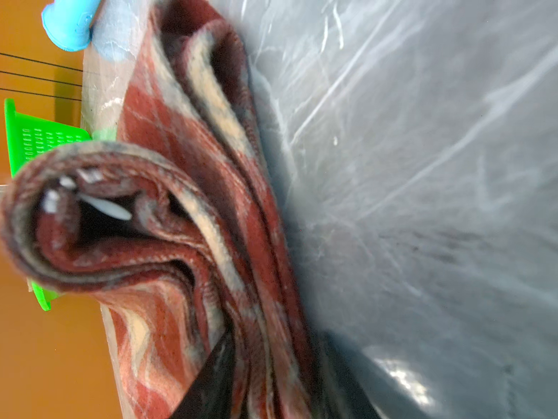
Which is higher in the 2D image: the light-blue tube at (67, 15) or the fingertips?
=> the light-blue tube at (67, 15)
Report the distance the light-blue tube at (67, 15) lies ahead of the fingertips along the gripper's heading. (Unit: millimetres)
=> 279
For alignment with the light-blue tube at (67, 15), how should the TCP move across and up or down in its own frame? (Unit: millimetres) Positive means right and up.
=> [-233, 148]
